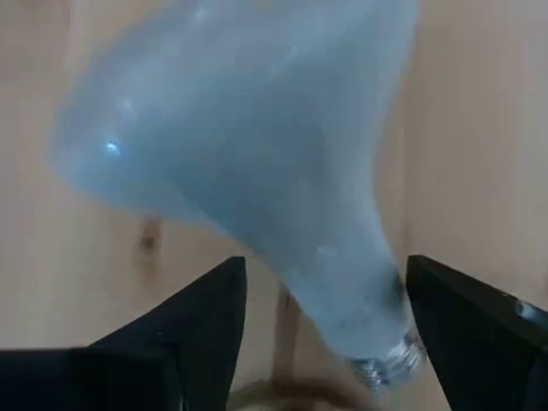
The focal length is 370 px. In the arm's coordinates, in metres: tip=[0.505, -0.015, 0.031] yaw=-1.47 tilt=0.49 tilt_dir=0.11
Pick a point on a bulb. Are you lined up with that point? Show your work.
Bulb: pixel (219, 125)
Spot straight below the gripper: (322, 268)
Gap right in the image ≈ -0.038 m
Gap up in the image ≈ 0.052 m
Image right, in the arm's axes = (cos(yaw), sin(yaw)) = (cos(-1.47), sin(-1.47)) = (0.101, -0.995)
Image up, in the arm's axes = (-sin(yaw), cos(yaw)) = (0.995, 0.101)
Move = gap right × image right + gap up × image up = -0.038 × (0.101, -0.995) + 0.052 × (0.995, 0.101) = (0.048, 0.043) m
Target = tip + move = (0.505, -0.015) + (0.048, 0.043) = (0.553, 0.028) m
Distance to move = √(0.048² + 0.043²) = 0.064 m
Lined up (within 0.02 m)? 0.064 ≥ 0.02, so no
